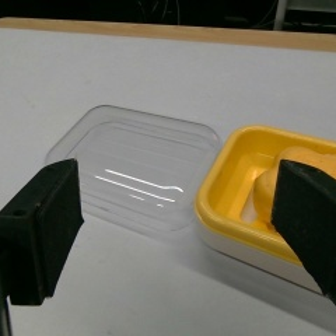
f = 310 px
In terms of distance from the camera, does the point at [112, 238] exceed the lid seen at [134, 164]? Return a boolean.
False
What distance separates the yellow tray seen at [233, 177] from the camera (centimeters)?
21.6 centimeters.
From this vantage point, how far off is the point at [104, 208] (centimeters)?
22.7 centimeters.
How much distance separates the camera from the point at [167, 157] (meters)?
0.258 meters.
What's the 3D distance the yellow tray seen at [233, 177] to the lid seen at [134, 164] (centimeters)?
8.4 centimeters.
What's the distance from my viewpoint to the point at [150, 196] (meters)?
0.231 meters.
